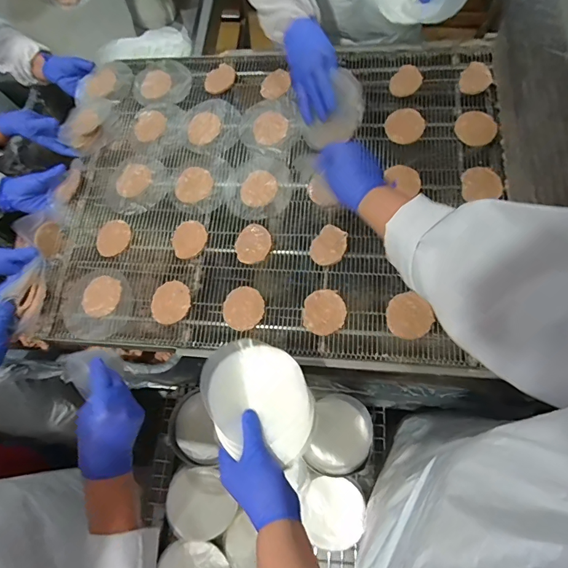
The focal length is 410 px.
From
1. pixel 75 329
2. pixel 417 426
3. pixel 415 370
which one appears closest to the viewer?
pixel 415 370

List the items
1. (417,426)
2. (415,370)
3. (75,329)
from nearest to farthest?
(415,370)
(75,329)
(417,426)

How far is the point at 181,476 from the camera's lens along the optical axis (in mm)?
803

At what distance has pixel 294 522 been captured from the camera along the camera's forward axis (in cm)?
42.8

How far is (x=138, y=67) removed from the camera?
868 mm

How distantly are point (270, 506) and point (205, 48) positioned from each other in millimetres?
1195

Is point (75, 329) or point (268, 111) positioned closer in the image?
point (75, 329)

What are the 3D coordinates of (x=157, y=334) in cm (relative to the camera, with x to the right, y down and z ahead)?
(-20.8, 8.3, 66.7)

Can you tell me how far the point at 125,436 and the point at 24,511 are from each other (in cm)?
19.5

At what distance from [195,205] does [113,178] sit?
0.179 m

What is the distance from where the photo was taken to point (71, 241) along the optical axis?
2.472ft

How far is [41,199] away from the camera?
811 millimetres

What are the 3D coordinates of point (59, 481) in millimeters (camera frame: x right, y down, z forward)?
(-385, 338, 698)

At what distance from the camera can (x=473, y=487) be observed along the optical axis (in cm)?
23.1

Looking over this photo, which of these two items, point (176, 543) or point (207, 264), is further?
point (176, 543)

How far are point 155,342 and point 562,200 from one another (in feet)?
1.943

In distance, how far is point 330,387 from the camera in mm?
755

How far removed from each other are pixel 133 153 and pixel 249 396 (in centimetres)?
53.9

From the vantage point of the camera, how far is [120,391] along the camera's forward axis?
523mm

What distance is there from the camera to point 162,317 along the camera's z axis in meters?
0.661

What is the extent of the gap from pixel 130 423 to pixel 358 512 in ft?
1.678

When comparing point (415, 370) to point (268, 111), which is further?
point (268, 111)

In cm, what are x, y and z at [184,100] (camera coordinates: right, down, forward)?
(-19.8, -36.6, 81.3)
